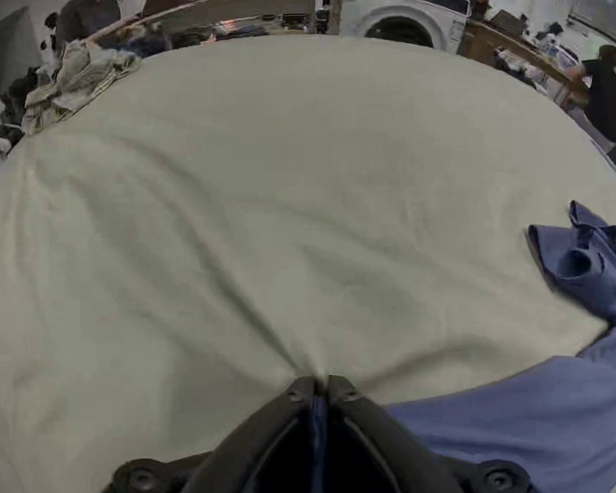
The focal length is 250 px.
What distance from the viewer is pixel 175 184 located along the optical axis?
0.519 ft

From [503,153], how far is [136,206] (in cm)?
34.7

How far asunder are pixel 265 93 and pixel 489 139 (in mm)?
256

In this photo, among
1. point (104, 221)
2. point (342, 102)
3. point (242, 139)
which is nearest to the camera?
point (104, 221)

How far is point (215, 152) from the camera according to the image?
0.583 feet

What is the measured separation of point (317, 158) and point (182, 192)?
96 mm

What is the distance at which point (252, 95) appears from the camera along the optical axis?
0.24 meters

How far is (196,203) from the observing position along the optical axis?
0.15 meters

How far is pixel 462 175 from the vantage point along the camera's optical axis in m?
0.17

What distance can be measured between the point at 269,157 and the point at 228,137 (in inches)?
1.94

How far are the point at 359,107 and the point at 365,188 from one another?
121 mm

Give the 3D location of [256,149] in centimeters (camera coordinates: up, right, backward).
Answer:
(7.5, -3.9, -17.9)

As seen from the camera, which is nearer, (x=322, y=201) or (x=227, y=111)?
(x=322, y=201)

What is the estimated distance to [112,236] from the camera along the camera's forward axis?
13.8cm

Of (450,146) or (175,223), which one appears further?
(450,146)

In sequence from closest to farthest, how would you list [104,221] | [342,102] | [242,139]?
[104,221] < [242,139] < [342,102]

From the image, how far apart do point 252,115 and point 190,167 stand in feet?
0.28

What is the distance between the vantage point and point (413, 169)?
6.81 inches

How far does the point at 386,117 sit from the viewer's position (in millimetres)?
215

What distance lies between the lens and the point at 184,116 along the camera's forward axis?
0.22 meters

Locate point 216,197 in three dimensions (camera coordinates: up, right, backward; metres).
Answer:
(0.032, -0.059, -0.153)

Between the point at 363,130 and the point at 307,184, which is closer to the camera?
the point at 307,184

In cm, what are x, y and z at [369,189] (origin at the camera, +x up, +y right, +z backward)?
(3.9, 4.1, -16.0)
